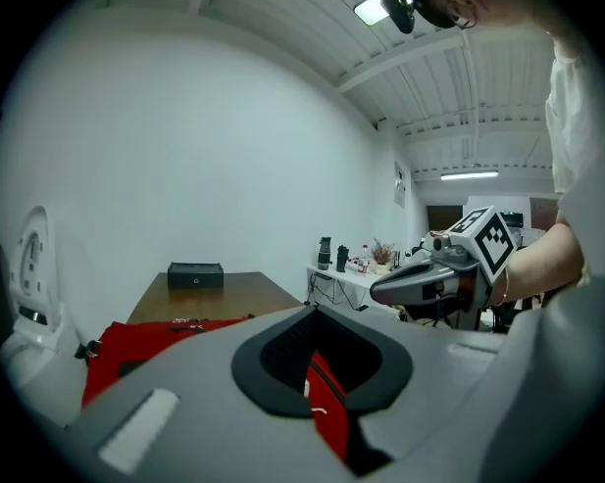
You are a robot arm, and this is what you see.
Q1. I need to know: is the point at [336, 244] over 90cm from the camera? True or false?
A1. True.

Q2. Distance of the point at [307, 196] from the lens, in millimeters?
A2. That's 1106mm.

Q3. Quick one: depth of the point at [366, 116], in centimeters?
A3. 162.1cm, roughly.

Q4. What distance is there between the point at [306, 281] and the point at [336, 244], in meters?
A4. Looks like 0.456m.

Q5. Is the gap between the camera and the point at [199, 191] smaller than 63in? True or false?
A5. True.

